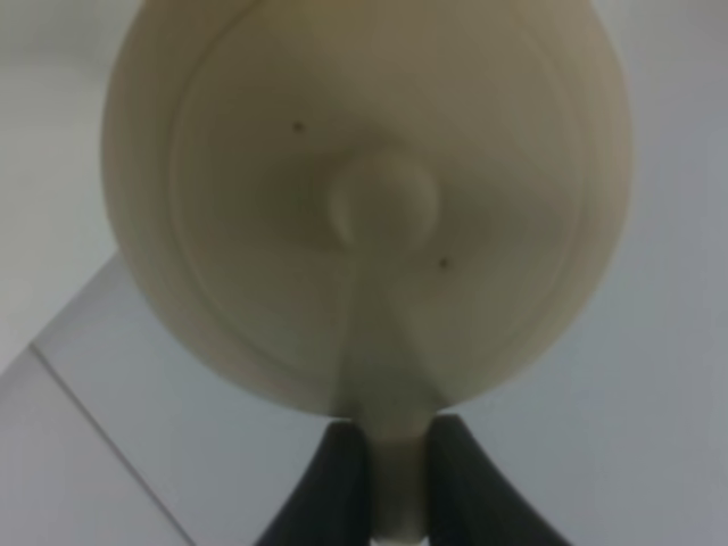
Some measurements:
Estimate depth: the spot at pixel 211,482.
around 38.5 centimeters

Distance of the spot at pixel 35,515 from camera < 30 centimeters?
no

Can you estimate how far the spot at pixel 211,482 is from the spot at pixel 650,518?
around 23.1 centimeters

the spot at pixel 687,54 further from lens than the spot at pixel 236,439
no

